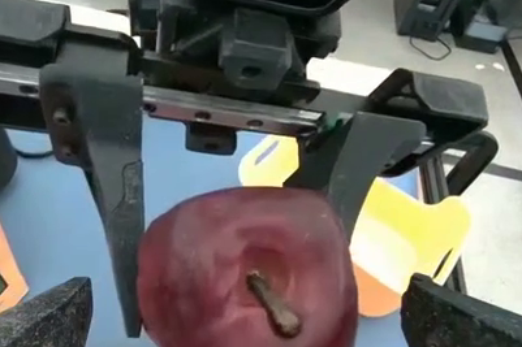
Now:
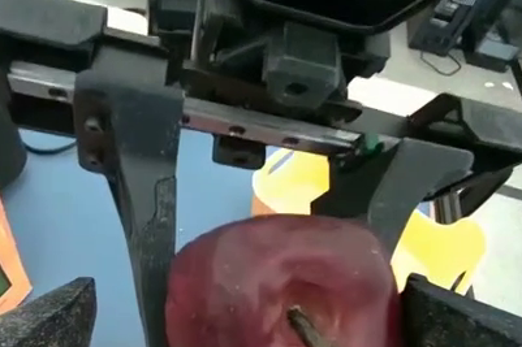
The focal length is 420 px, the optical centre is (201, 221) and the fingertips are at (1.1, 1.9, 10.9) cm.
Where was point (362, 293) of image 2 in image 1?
[314, 254]
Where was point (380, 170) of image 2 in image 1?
[339, 145]
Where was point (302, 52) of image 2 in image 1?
[252, 36]
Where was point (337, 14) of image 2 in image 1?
out of view
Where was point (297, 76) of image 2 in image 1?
[250, 58]
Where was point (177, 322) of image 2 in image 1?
[144, 292]
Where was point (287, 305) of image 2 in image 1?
[245, 270]
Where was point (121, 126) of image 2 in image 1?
[86, 115]
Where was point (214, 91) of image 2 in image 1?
[177, 79]
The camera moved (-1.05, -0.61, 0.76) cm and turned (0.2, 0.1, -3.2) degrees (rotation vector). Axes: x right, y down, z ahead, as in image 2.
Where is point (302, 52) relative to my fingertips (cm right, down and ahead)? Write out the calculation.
Match in image 1: (252, 36)
Lens distortion: small
Without the rotation = (252, 36) rotated by (-0.2, -0.1, 3.2) degrees = (261, 41)
Parallax in x = 261 - 302 = -41 px
Pixels from centre = 261 - 201 = 60 px
Depth = (focal length * move right - pixels from centre * move ahead) / parallax = (420 * (-1.05) - 60 * 0.76) / (-41) = (-441 - 45.6) / (-41) = -486.6 / (-41) = 11.9 cm
Right of the camera = (x - centre x) * depth / focal length = (302 - 201) * 11.9 / 420 = 2.9 cm
Down from the camera = (y - centre y) * depth / focal length = (52 - 221) * 11.9 / 420 = -4.8 cm
From the fingertips = (right, down, depth) - fingertips = (2.9, -4.8, 11.9) - (1.1, 1.9, 10.9) = (1.8, -6.7, 1.0) cm
Between the fingers? no
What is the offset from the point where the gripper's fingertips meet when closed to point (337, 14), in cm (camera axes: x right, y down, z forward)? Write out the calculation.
Match in image 1: out of view, so can't triangulate
Depth by eye: about 11.7 cm
Right of the camera = (x - centre x) * depth / focal length = (337 - 201) * 11.7 / 420 = 3.8 cm
Down from the camera = (y - centre y) * depth / focal length = (14 - 221) * 11.7 / 420 = -5.8 cm
From the fingertips = (right, down, depth) - fingertips = (3.8, -5.8, 11.7) - (1.1, 1.9, 10.9) = (2.7, -7.7, 0.8) cm
Between the fingers? no
